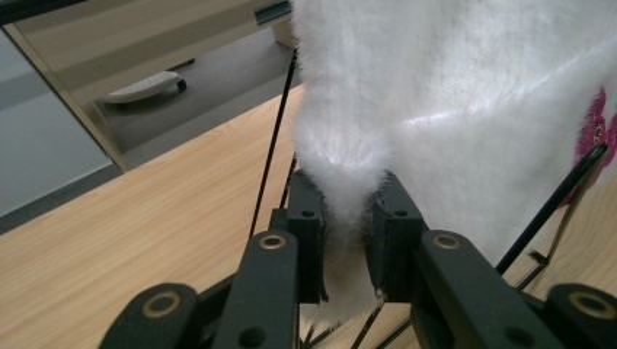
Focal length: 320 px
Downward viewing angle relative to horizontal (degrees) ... 45 degrees
